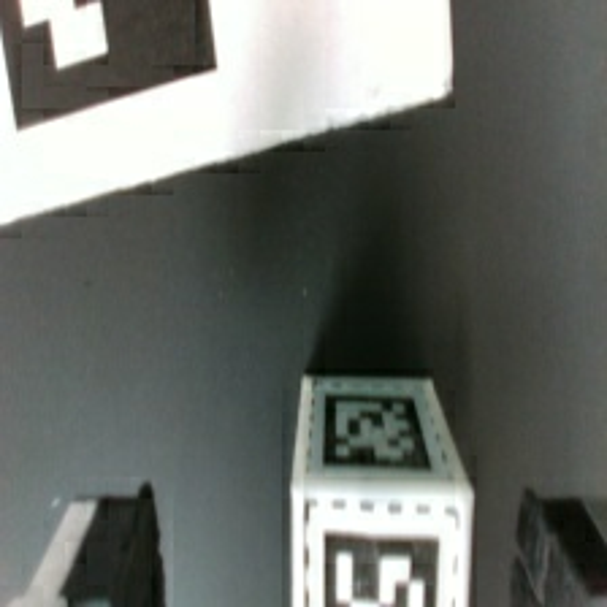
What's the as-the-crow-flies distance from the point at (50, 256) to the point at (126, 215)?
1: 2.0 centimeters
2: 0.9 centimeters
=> 1
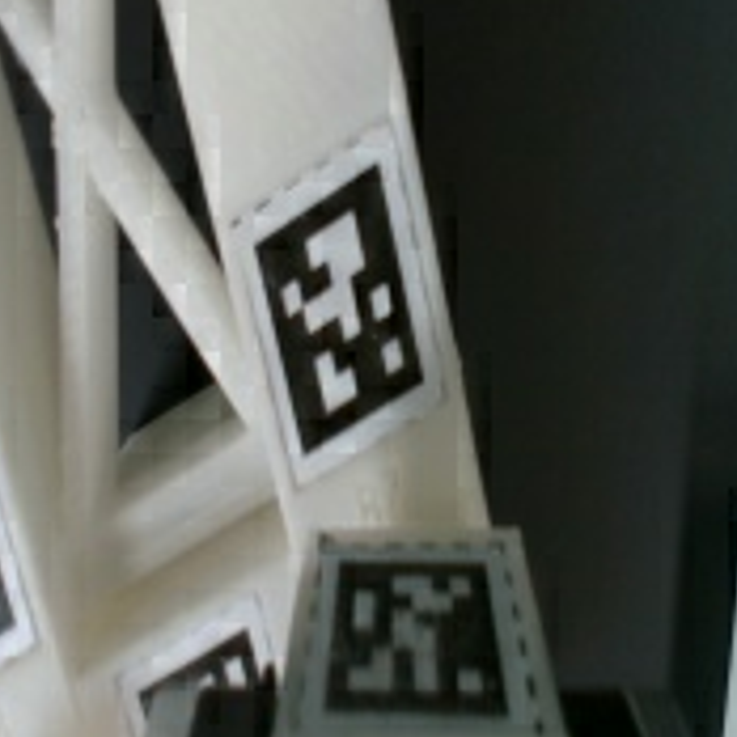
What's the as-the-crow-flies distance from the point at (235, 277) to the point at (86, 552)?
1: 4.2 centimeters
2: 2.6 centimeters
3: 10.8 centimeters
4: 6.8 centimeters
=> 1
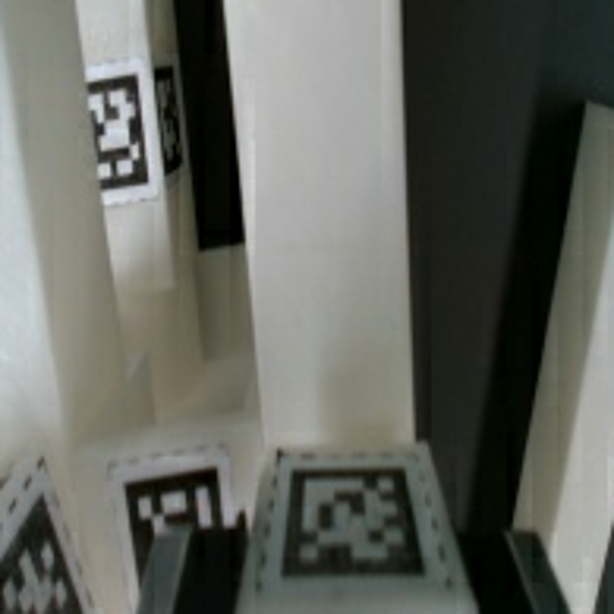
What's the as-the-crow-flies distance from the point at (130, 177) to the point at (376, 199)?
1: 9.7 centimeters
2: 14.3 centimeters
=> 1
